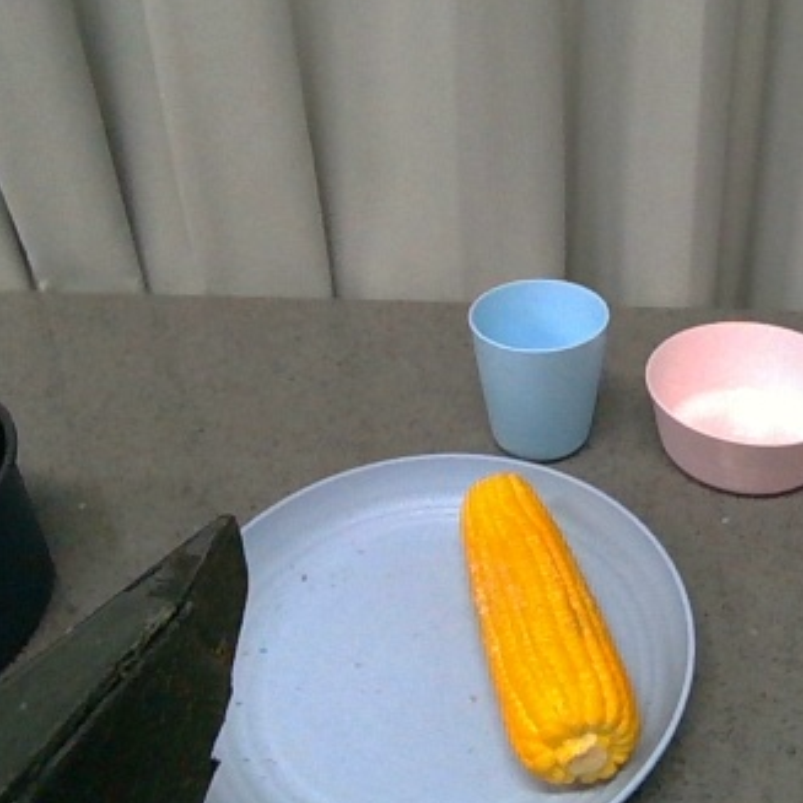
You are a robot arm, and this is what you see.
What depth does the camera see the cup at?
20.2 inches
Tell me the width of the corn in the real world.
2.0 inches
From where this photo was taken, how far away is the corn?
15.3 inches
